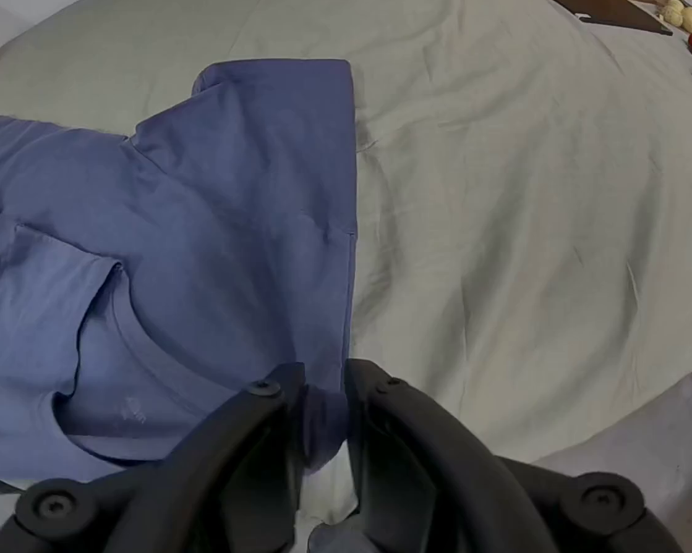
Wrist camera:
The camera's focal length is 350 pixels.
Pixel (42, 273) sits 20.7 cm from the camera.
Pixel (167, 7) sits 43.1 cm from the camera.
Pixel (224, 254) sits 20.8 cm from the camera.
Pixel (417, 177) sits 24.2 cm from the camera.
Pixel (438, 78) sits 28.8 cm from the camera.
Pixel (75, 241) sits 22.4 cm from the camera.
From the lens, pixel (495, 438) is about 17.5 cm away.
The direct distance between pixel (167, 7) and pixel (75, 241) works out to 49.3 cm.
